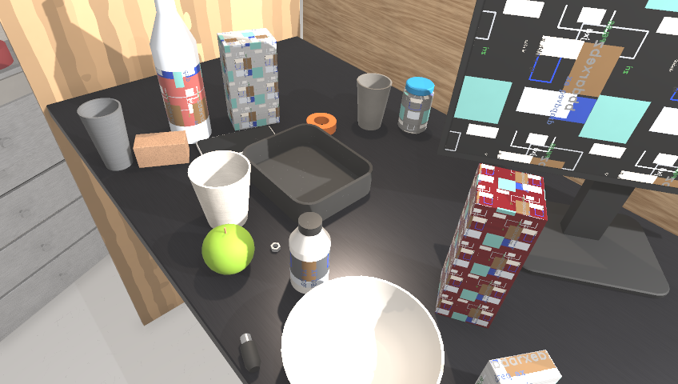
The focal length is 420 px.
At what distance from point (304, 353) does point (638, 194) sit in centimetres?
66.4

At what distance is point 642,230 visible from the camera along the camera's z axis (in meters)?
0.694

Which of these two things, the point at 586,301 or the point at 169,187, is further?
the point at 169,187

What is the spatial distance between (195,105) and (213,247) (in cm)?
33.6

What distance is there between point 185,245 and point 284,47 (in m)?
0.741

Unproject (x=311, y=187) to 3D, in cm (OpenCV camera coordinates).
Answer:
(-4.8, -0.8, 73.8)

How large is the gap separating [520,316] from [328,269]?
0.267 m

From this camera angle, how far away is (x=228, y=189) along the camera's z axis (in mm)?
584

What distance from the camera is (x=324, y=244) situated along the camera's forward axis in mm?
529

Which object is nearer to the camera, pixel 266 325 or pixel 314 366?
pixel 314 366

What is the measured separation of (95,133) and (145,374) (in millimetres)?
966

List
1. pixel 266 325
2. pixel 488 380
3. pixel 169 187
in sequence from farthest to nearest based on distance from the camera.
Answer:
pixel 169 187 > pixel 266 325 > pixel 488 380

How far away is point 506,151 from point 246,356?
1.426ft

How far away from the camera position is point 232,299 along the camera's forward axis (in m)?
0.564

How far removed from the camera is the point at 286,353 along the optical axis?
1.516 ft

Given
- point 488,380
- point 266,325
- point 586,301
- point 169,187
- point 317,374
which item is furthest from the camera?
point 169,187

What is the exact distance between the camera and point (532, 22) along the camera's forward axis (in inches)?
18.77

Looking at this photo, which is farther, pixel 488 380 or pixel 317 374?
pixel 317 374

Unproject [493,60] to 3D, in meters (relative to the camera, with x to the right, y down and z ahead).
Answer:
(0.189, -0.161, 0.513)

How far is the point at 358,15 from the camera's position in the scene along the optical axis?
42.69 inches

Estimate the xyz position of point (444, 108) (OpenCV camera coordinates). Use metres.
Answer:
(0.251, -0.199, 1.003)

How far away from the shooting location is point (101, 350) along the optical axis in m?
1.392

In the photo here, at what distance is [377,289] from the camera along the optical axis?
0.538 metres
